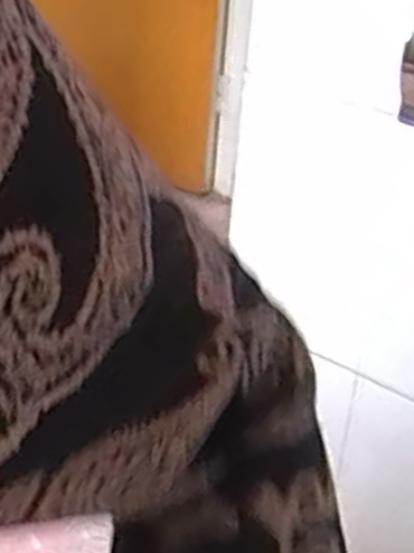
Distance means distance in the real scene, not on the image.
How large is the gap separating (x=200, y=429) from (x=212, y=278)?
0.201ft

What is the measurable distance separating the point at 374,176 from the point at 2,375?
71.2 cm

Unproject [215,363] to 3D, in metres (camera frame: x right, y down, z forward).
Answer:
(0.003, 0.034, 0.338)

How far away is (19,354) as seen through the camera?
26.1cm

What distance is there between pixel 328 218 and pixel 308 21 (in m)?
0.209

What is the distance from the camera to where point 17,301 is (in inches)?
10.20

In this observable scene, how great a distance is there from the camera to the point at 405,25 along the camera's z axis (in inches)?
32.34

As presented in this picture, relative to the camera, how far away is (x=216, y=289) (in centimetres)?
34.4

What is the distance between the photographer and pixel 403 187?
0.894 m

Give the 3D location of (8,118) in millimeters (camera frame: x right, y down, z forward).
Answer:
(-53, -42, 244)

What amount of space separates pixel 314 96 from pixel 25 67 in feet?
2.426

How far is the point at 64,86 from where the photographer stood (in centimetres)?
26.7

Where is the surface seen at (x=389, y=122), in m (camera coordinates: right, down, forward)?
(0.185, -0.154, 0.875)

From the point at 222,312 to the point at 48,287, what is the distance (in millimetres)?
89

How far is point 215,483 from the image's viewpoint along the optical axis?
35.2cm

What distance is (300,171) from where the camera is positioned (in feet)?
3.252

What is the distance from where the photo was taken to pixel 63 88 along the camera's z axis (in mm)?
267

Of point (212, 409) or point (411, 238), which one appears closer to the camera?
point (212, 409)
